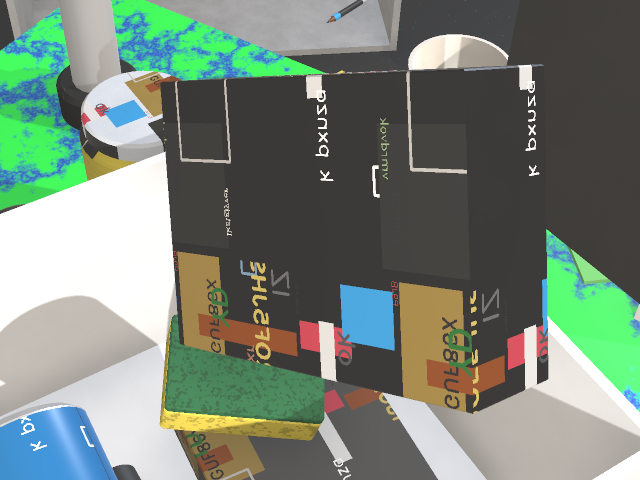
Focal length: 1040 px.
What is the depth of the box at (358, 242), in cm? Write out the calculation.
Physical size ≈ 14.9 cm
Endpoints: (351, 72), (365, 387)
Apparent size = √((365 - 351)² + (387 - 72)²) = 315 px
Depth = focal length × physical size / apparent size = 1040 × 14.9 / 315 = 49.2 cm
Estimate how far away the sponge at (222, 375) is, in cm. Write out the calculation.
Physical size ≈ 9.5 cm
Endpoints: (164, 371), (323, 384)
Apparent size = √((323 - 164)² + (384 - 371)²) = 160 px
Depth = focal length × physical size / apparent size = 1040 × 9.5 / 160 = 61.8 cm
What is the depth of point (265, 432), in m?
0.631
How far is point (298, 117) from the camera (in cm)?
50.5
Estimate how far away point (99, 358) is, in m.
0.699
